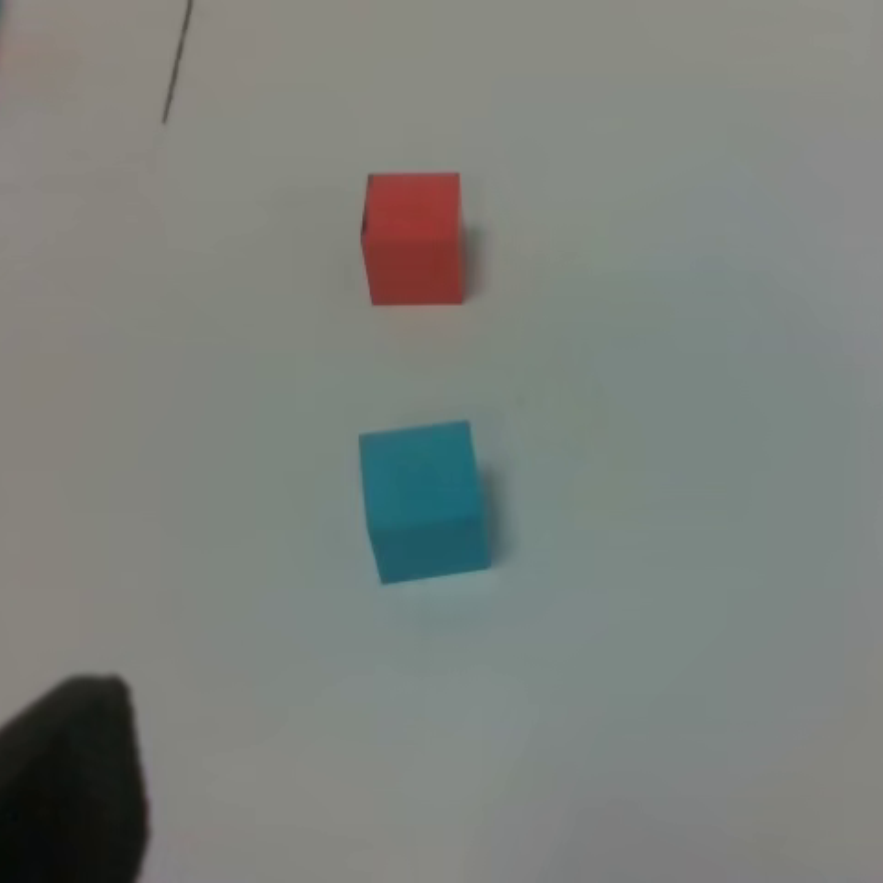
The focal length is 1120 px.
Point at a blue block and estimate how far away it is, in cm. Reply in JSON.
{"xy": [420, 473], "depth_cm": 37.9}
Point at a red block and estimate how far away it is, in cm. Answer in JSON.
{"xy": [411, 234], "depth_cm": 45.5}
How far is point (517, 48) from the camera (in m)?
0.600
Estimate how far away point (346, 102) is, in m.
0.577
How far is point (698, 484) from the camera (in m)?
0.422
